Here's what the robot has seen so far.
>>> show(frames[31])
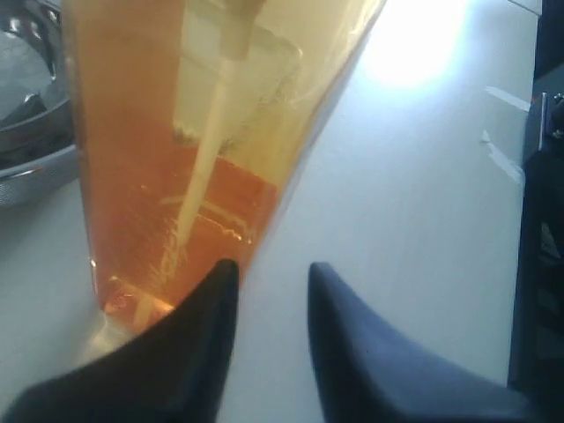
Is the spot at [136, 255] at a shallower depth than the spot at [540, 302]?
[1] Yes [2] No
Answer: [1] Yes
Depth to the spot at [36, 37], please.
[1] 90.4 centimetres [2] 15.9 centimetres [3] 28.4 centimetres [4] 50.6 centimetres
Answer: [3] 28.4 centimetres
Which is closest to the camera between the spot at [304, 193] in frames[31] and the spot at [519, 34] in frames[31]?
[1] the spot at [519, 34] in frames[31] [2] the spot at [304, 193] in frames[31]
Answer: [2] the spot at [304, 193] in frames[31]
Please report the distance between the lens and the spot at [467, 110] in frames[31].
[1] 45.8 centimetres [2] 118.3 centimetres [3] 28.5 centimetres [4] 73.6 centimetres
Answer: [1] 45.8 centimetres
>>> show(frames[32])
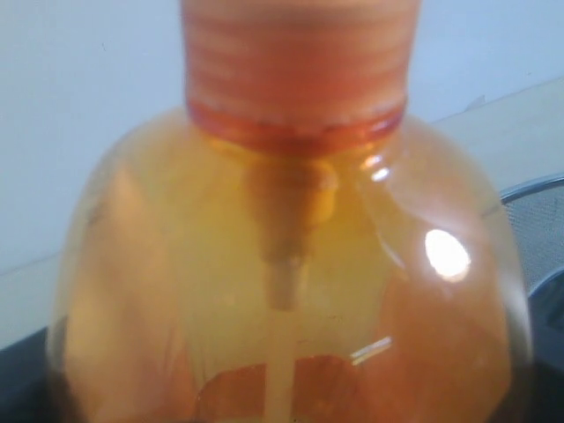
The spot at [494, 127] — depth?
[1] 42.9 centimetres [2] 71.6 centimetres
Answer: [1] 42.9 centimetres
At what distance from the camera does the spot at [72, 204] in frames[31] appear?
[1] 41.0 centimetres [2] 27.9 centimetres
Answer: [2] 27.9 centimetres
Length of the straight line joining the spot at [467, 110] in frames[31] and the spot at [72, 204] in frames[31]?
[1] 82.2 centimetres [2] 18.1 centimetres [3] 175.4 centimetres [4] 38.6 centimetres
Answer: [4] 38.6 centimetres
